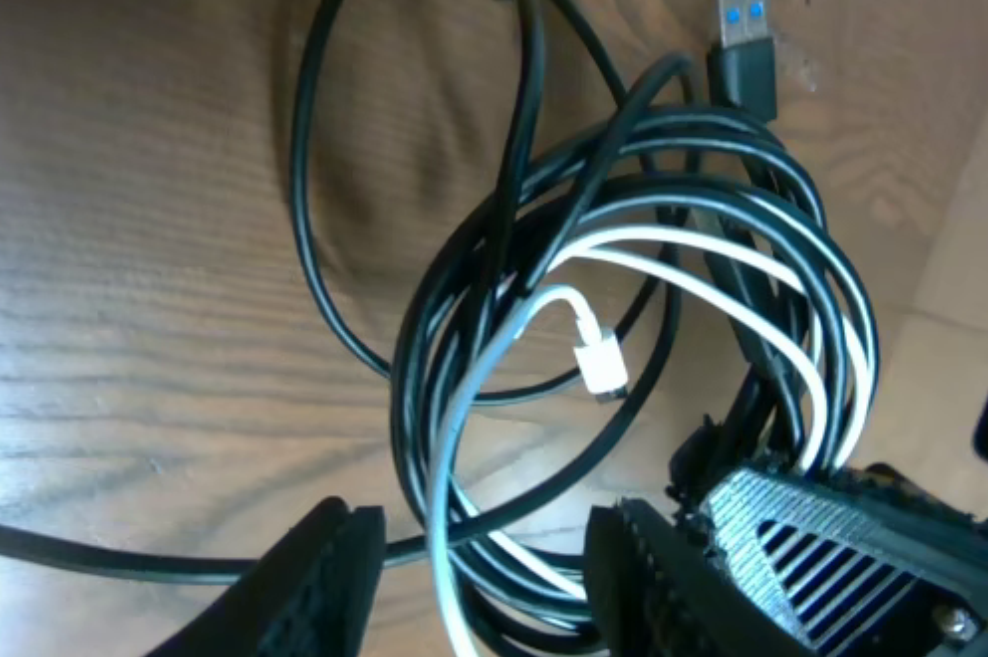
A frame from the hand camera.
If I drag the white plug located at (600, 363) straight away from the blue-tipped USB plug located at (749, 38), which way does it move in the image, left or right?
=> left
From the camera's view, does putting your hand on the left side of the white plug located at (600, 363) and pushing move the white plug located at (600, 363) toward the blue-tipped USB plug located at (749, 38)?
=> yes
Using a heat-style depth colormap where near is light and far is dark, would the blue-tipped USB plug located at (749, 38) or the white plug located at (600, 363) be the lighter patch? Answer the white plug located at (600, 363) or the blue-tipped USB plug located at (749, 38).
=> the white plug
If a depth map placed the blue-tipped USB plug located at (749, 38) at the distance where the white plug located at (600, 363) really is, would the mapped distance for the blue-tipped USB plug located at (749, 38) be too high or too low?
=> too low
